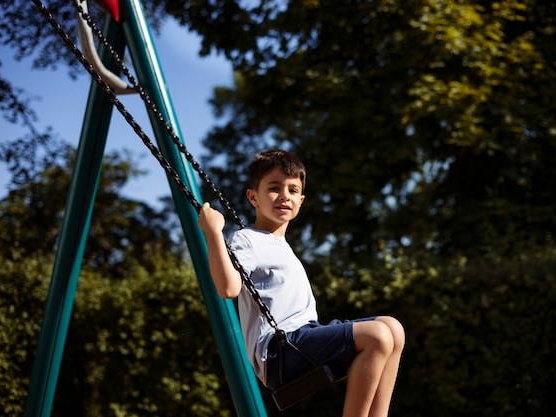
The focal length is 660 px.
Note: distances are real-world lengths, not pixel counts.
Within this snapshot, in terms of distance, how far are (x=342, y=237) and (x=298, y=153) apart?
1.67m

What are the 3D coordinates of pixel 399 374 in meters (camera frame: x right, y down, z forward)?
(1.23, 1.67, 6.71)

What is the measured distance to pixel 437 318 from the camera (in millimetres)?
6384

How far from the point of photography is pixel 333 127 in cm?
1064

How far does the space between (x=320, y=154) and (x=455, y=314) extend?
473 centimetres

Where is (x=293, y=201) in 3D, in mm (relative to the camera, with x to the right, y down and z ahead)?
(61, -27, 2603)

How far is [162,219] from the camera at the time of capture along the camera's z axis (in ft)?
52.2

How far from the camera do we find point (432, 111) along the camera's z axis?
31.2 feet

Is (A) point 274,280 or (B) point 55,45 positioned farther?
(B) point 55,45

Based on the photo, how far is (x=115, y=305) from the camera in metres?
6.74

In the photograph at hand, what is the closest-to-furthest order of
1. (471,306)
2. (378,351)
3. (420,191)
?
(378,351) → (471,306) → (420,191)

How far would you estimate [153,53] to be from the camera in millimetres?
3581

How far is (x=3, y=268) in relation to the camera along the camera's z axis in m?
6.44

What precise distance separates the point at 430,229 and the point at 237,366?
340 inches

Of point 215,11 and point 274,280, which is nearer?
point 274,280

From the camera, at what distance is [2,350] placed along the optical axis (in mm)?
6133

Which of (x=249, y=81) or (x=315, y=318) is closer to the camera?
(x=315, y=318)

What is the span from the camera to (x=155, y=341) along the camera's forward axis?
681 centimetres

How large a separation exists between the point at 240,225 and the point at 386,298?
4297 millimetres

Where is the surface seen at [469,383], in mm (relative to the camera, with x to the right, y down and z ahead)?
(1838, 1679, 6376)

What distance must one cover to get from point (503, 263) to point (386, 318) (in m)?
4.65

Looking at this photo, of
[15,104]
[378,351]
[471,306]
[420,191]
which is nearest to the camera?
[378,351]

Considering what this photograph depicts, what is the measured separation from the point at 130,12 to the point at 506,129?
7235 millimetres
